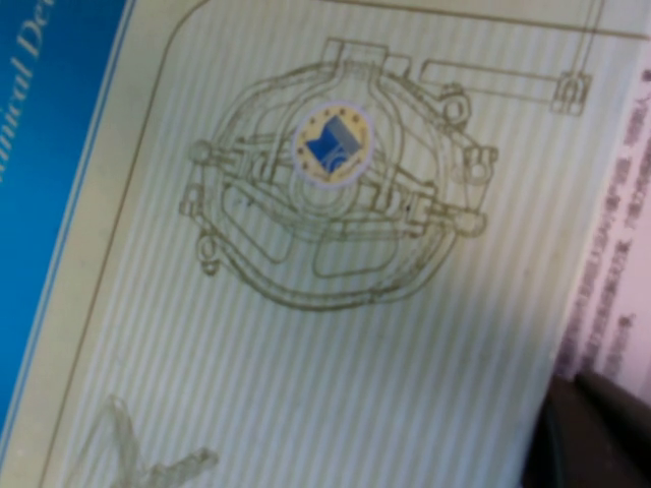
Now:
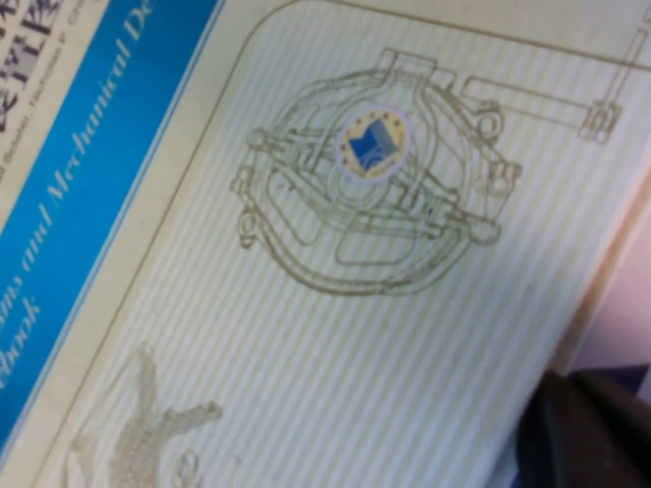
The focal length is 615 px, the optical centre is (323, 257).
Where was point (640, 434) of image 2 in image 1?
on the gripper
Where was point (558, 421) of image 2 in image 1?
on the gripper
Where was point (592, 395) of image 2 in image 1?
on the gripper
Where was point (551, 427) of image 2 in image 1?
on the gripper
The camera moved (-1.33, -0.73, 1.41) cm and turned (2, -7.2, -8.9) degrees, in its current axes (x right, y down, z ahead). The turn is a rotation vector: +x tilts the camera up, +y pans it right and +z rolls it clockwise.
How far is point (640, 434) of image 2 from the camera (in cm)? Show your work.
Match in image 1: it moves with the camera, so can't triangulate
Depth by eye ≈ 9.2 cm
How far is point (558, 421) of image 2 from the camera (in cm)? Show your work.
Match in image 1: it moves with the camera, so can't triangulate
Depth by eye ≈ 9.7 cm
